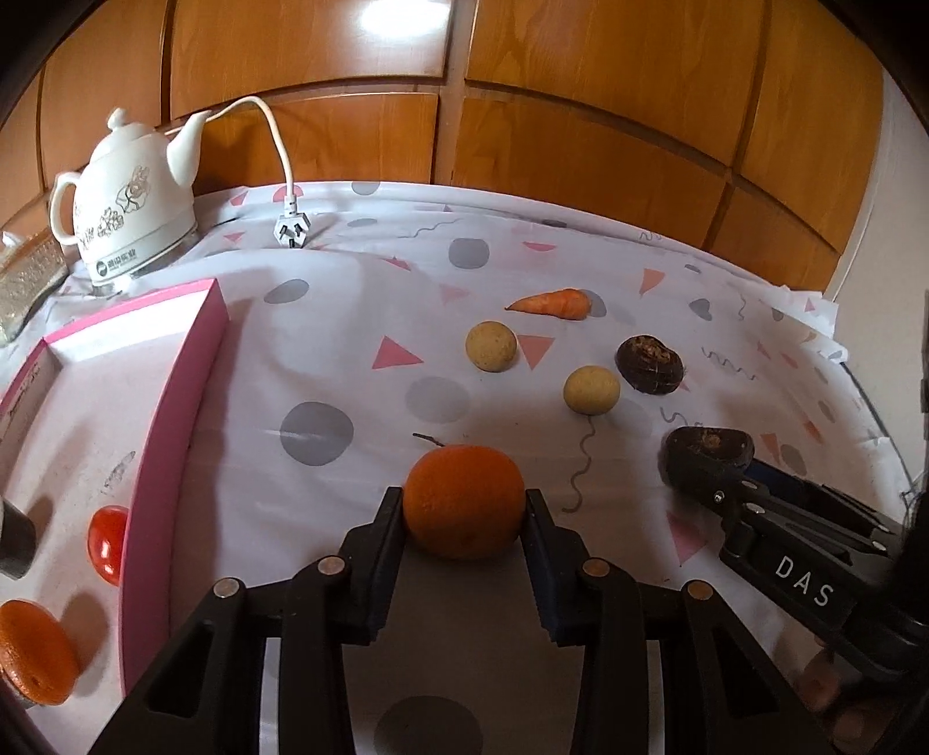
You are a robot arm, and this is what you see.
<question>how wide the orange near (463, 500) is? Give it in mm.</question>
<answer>37 millimetres.</answer>
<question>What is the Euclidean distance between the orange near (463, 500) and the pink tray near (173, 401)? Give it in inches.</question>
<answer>4.7 inches.</answer>
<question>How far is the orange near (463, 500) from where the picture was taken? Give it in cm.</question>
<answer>9.8 centimetres.</answer>
